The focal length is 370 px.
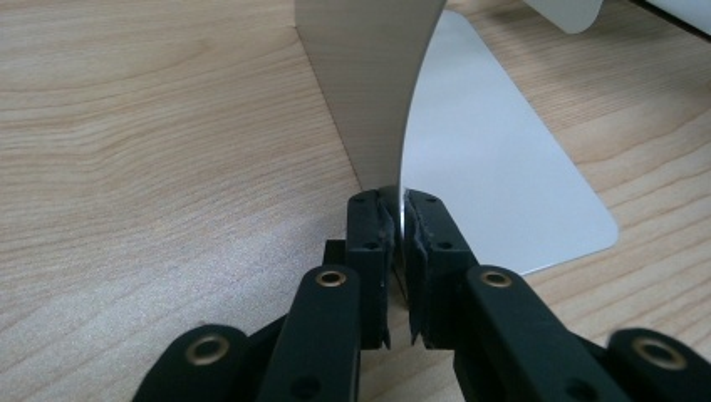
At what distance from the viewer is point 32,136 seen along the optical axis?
4.67 inches

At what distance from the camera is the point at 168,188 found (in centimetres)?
11.5

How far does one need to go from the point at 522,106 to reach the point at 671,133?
0.07 meters

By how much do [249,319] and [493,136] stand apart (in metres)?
0.11

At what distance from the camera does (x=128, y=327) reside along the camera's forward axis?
0.09 m

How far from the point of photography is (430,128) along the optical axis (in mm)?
142

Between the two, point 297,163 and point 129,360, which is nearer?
point 129,360

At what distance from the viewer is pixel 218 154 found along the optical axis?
0.12m

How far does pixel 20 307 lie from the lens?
0.09 metres

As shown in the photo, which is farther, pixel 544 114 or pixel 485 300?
pixel 544 114

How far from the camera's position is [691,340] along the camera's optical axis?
110 mm

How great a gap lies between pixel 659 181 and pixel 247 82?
0.17 metres

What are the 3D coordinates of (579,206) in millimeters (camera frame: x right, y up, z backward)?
(81, -2, -132)

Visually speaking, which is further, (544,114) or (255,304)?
(544,114)

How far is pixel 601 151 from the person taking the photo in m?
0.15

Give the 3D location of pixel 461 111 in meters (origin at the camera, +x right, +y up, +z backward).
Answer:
(0.044, 0.037, -0.150)

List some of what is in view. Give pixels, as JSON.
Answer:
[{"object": "thin grey panel", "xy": [369, 86]}]

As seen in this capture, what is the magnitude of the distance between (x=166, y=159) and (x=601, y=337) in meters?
0.15
